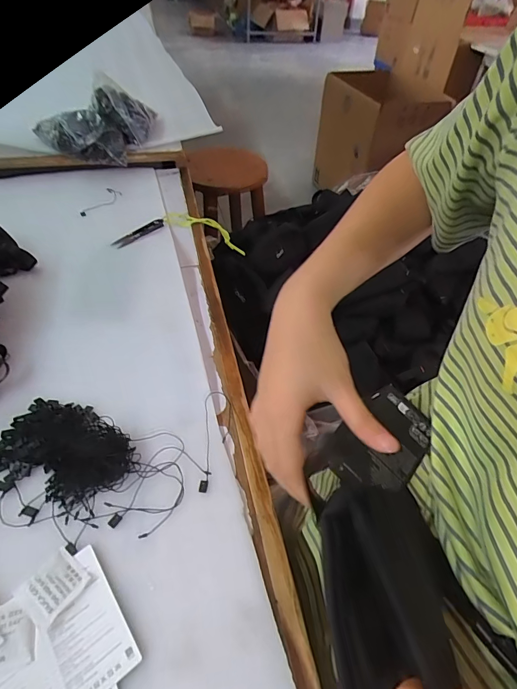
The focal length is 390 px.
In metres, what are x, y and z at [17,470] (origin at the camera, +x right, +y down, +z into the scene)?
(-0.212, 0.111, 0.344)

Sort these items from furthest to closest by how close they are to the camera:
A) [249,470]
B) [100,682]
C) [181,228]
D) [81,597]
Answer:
[181,228]
[249,470]
[81,597]
[100,682]

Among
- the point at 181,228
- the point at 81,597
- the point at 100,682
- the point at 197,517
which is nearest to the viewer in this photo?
the point at 100,682

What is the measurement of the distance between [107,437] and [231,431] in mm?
114

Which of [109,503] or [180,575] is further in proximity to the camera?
[109,503]

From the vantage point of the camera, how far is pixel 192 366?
44.2 centimetres

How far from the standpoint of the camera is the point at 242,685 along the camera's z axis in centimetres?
25.2

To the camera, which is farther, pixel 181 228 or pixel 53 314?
pixel 181 228

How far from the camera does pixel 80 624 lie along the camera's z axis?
0.27 m

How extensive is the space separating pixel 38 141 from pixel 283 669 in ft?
2.80

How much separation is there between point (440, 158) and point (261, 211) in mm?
1097

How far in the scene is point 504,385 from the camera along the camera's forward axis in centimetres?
20.5

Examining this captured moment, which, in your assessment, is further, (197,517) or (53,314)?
(53,314)

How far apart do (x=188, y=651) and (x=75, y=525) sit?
0.423ft

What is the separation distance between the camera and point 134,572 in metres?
0.30

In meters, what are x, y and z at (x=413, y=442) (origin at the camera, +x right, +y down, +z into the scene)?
(0.114, 0.072, 0.289)

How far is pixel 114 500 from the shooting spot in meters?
0.33

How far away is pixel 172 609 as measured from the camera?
0.28 meters

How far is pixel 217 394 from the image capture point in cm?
40.7

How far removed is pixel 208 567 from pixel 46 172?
0.73 metres

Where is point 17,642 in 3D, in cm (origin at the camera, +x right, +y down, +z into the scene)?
(-16.1, 19.9, 26.1)

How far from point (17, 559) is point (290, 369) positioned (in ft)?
0.83

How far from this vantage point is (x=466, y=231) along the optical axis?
0.32 meters
